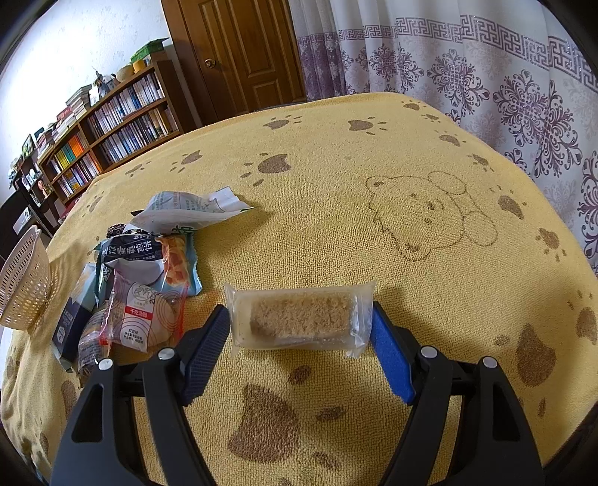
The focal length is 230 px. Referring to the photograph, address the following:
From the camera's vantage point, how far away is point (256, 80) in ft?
4.010

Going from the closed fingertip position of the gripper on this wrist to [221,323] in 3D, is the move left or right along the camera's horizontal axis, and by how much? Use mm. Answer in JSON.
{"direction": "left", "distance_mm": 36}

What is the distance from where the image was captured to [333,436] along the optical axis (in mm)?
80

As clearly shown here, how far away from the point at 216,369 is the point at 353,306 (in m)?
0.084

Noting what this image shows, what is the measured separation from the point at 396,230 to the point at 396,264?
29 mm

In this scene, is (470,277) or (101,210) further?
(101,210)

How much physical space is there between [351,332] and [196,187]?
0.232 m

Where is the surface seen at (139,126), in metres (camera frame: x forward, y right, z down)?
(1.151, -1.091, -0.830)

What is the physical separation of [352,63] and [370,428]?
3.393 feet

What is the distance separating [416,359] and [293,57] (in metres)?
1.650

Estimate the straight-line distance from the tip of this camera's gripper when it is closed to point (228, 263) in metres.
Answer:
0.063

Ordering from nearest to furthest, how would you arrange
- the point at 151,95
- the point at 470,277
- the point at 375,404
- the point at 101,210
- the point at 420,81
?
the point at 375,404 → the point at 470,277 → the point at 101,210 → the point at 420,81 → the point at 151,95

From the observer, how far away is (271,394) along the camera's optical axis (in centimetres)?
9.9

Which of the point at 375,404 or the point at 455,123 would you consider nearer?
the point at 375,404

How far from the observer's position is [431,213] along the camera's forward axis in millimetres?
154

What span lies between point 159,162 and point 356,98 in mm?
382

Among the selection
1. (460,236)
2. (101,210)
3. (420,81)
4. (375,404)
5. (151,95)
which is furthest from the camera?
(151,95)

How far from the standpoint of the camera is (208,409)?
96 millimetres

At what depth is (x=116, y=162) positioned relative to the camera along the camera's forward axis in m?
1.281

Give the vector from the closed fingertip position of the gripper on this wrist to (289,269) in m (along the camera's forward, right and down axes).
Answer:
(0.018, -0.006, -0.022)

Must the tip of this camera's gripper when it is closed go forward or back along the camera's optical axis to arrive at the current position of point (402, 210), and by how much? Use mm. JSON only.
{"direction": "forward", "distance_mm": 32}

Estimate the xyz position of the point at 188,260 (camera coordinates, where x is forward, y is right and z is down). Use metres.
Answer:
(0.161, -0.082, 0.010)

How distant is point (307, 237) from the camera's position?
6.38 inches

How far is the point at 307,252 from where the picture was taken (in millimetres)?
154

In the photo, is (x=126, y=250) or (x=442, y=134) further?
(x=442, y=134)

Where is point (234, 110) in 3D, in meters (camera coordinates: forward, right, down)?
(1.364, -0.438, -0.943)

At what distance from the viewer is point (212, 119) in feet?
4.528
